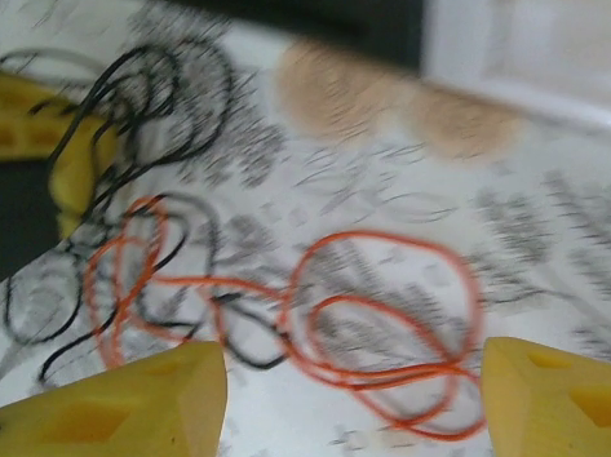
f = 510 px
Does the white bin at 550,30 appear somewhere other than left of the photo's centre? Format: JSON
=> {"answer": "yes"}
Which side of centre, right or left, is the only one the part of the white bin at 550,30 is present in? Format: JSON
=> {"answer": "right"}
